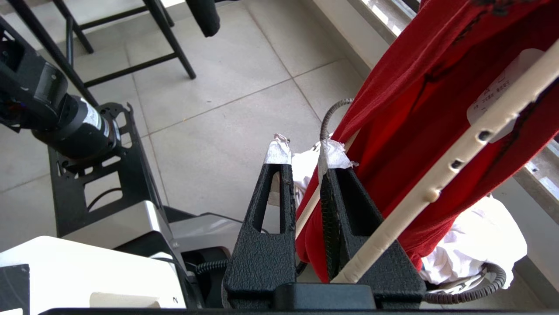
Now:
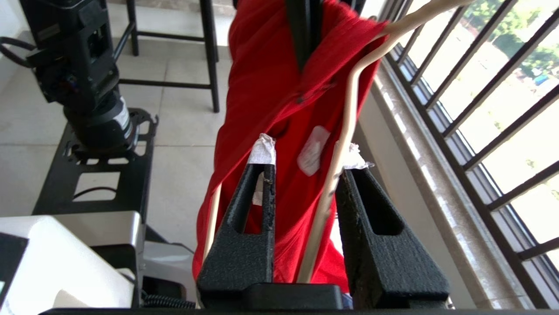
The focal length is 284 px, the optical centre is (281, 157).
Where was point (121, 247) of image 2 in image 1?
[148, 235]
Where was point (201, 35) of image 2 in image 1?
[141, 4]
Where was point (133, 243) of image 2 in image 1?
[157, 228]
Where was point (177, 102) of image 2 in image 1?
[151, 83]
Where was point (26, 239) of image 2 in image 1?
[26, 265]
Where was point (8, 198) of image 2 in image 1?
[45, 230]
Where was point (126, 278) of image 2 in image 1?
[164, 260]
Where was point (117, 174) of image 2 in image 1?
[115, 173]
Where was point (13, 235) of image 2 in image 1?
[10, 266]
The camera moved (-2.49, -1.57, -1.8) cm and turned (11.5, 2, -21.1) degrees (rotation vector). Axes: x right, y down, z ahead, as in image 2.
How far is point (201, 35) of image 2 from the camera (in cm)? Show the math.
In image 1: (141, 4)
Lens distortion: small
Without the rotation = (141, 4) rotated by (-11.5, -2, 21.1) degrees = (193, 31)
Parallax in x = 193 - 201 = -8 px, too small to triangulate
Depth by eye ≈ 147.7 cm
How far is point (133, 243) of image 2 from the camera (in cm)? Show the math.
In image 1: (157, 228)
Lens distortion: small
Without the rotation = (157, 228) rotated by (-11.5, -2, 21.1) degrees = (108, 236)
Parallax in x = 108 - 133 = -25 px
Pixels from centre = 108 - 281 = -173 px
Depth = (focal length · move right - pixels from centre · move ahead) / parallax = (284 · (-2.49) - (-173) · (-1.8)) / (-25) = (-707.16 - 311.4) / (-25) = -1018.56 / (-25) = 40.7 cm
